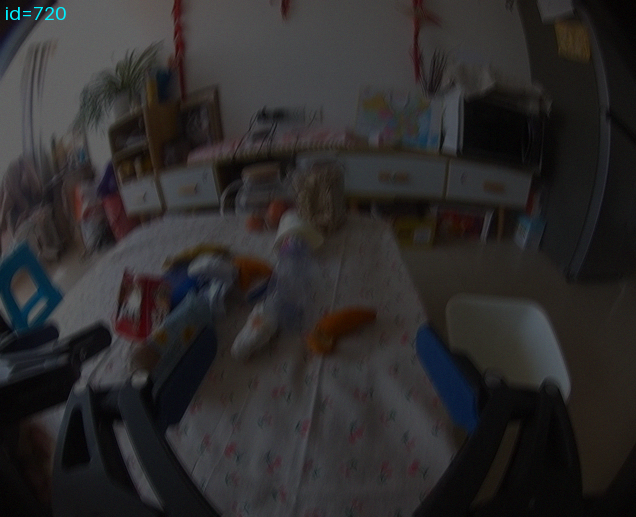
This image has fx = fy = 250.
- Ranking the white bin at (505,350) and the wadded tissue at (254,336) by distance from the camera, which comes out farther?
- the white bin
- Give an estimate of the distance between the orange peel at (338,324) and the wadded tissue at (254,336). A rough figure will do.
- around 90 millimetres
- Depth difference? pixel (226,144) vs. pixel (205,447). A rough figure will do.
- around 872 millimetres
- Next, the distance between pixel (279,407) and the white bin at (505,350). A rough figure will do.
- around 472 millimetres
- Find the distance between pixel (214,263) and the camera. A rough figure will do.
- around 291 millimetres
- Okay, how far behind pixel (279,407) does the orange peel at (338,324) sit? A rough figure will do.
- around 63 millimetres
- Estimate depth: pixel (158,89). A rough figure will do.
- around 922 millimetres
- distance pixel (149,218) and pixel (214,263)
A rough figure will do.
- around 1414 millimetres
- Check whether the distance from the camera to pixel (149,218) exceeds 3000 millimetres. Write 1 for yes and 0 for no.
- 0
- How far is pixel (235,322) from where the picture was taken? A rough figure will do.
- around 298 millimetres
